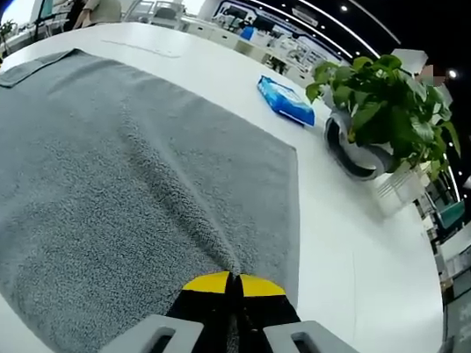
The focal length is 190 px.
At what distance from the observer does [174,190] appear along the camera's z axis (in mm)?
134

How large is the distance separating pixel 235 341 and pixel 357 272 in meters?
0.18

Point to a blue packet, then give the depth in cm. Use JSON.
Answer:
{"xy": [285, 103], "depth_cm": 35.8}

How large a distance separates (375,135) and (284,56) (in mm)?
2774

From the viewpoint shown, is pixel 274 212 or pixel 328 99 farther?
pixel 328 99

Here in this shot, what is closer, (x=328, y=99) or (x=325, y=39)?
(x=328, y=99)

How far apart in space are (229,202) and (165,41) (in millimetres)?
641

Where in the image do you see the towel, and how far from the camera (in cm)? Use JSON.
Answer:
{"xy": [118, 165], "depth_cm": 12.7}

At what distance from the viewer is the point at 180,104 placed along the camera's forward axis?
9.11 inches

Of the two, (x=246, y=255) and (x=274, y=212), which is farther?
(x=274, y=212)

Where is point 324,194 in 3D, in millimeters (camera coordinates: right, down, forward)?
(128, 25, 244)

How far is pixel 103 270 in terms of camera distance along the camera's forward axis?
3.05 inches

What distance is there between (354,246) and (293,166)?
141mm

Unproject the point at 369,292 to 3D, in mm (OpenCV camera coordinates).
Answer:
(174, 145, 155)

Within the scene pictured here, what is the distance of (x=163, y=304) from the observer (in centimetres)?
8.2

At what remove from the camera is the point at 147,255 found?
0.10m

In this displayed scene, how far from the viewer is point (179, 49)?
452 mm

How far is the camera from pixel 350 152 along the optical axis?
342mm

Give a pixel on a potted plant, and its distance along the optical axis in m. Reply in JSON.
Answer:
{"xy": [372, 112], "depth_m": 0.236}

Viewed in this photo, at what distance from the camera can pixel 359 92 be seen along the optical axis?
0.28 metres
